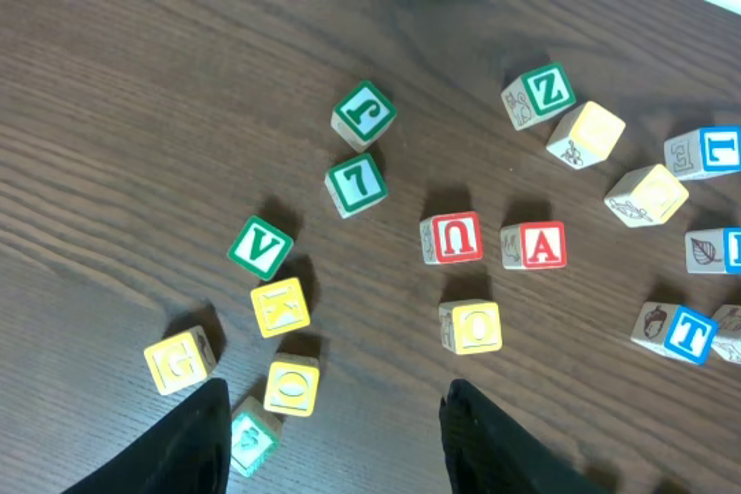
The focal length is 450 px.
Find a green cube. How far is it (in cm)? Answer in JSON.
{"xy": [262, 246], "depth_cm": 27.1}
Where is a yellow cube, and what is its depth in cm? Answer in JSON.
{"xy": [277, 297], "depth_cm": 27.0}
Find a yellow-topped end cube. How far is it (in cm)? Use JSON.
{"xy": [292, 383], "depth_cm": 26.8}
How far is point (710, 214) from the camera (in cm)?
32.3
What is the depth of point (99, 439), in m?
0.289
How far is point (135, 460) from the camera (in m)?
0.062
